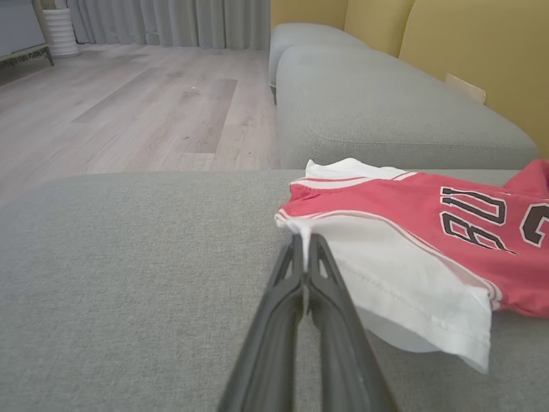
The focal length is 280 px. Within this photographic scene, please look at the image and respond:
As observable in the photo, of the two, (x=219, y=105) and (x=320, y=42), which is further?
(x=219, y=105)

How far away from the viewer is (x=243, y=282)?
20.5 cm

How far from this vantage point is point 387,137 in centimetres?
53.6

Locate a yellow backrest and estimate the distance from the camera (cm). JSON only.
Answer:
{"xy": [538, 74], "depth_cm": 60.5}

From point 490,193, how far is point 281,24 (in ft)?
8.542

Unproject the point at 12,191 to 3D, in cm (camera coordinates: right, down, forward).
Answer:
(-83.2, -4.4, 94.5)

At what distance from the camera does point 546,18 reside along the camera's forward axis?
585mm

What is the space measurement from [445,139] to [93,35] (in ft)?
12.568

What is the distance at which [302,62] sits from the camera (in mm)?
1016

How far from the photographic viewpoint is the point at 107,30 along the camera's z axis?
312.1 cm

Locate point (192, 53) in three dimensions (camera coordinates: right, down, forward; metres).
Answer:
(-0.801, -1.503, 2.886)

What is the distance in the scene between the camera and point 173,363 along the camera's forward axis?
16.1 cm

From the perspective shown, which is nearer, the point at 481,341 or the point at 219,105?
the point at 481,341

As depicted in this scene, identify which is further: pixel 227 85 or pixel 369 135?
pixel 227 85

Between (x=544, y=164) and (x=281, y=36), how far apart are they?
1.808m

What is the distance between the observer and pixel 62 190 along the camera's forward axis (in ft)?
1.084

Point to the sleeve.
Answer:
(407, 275)

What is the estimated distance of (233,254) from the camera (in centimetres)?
22.9

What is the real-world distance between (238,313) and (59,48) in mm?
3259
